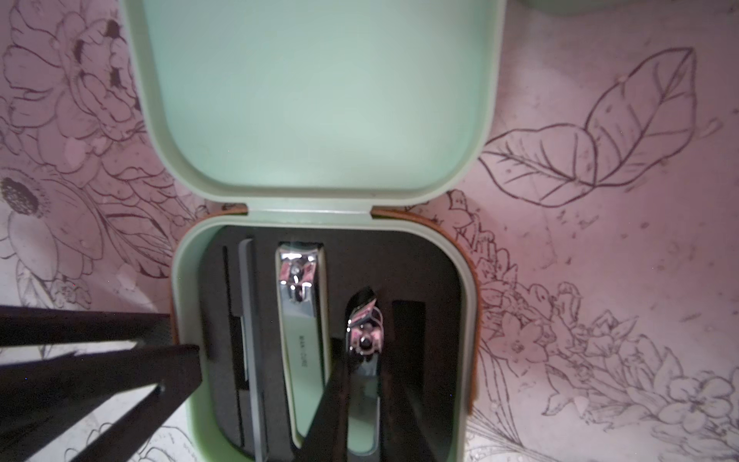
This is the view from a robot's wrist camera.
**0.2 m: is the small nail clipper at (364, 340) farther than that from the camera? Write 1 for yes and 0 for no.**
0

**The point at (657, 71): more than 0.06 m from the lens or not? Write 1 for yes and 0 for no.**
1

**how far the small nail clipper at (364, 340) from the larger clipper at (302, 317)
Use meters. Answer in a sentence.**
The distance of the small nail clipper at (364, 340) from the larger clipper at (302, 317) is about 0.02 m.

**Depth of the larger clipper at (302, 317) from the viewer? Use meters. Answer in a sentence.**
Relative to the camera, the larger clipper at (302, 317) sits at a depth of 0.09 m.

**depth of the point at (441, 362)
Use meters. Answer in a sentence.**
The estimated depth of the point at (441, 362) from the camera is 0.09 m.

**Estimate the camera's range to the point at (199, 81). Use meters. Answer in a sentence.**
In camera coordinates, the point at (199, 81) has a depth of 0.08 m.

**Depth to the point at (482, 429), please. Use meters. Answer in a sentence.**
The z-distance from the camera to the point at (482, 429) is 0.11 m.

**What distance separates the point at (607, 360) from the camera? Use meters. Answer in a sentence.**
From where the picture was taken, the point at (607, 360) is about 0.09 m away.

